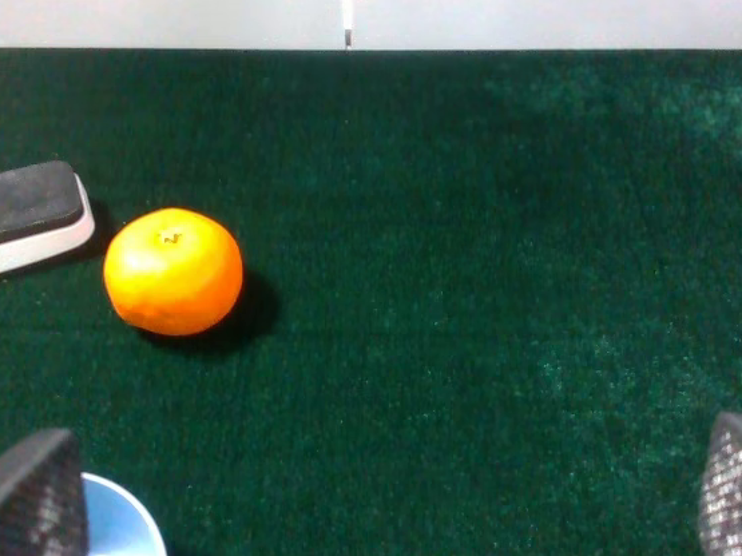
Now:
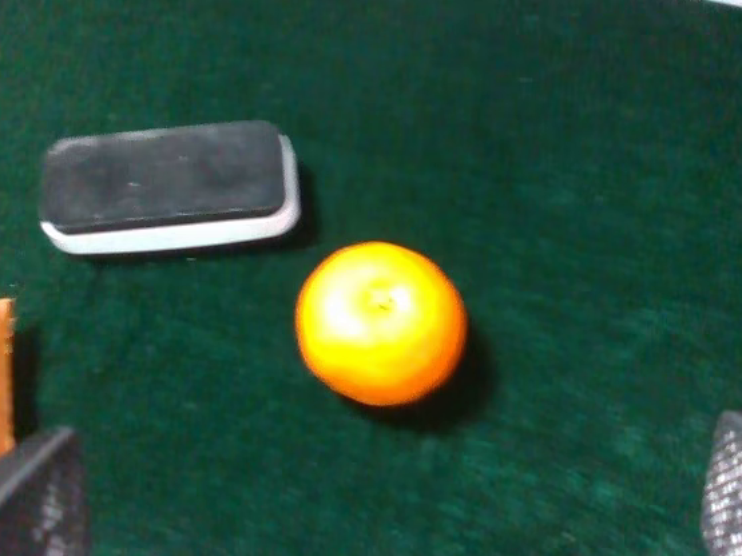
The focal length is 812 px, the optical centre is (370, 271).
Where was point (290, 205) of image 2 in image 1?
[86, 214]
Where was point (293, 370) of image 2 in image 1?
[107, 336]
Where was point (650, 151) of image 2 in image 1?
[369, 142]
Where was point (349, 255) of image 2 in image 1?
[141, 220]
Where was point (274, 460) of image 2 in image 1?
[102, 400]
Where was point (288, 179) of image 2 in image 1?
[80, 198]
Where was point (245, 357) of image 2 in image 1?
[64, 336]
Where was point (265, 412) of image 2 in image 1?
[88, 369]
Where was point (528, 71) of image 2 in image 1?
[268, 111]
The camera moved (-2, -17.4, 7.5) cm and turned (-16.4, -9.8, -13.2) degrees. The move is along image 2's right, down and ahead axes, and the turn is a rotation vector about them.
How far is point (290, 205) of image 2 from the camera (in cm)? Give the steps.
Same point in image 1: (86, 214)
Lens distortion: small
Corrected for the turn = (86, 214) rotated by (16.4, 9.8, 13.2) degrees = (267, -73)
Parallax in y = -73 − 205 = -278 px
Pixels from centre = -73 − 271 = -344 px
Depth = (focal length × move down − pixels from centre × move ahead) ÷ parallax = (812 × (-17.4) − (-344) × 7.5) ÷ (-278) = (-14128.8 − (-2580)) ÷ (-278) = -11548.8 ÷ (-278) = 41.5 cm
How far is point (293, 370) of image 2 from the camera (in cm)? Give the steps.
Same point in image 1: (107, 336)
Lens distortion: small
Corrected for the turn = (107, 336) rotated by (16.4, 9.8, 13.2) degrees = (267, 59)
Parallax in y = 59 − 370 = -311 px
Pixels from centre = 59 − 271 = -212 px
Depth = (focal length × move down − pixels from centre × move ahead) ÷ parallax = (812 × (-17.4) − (-212) × 7.5) ÷ (-311) = (-14128.8 − (-1590)) ÷ (-311) = -12538.8 ÷ (-311) = 40.3 cm
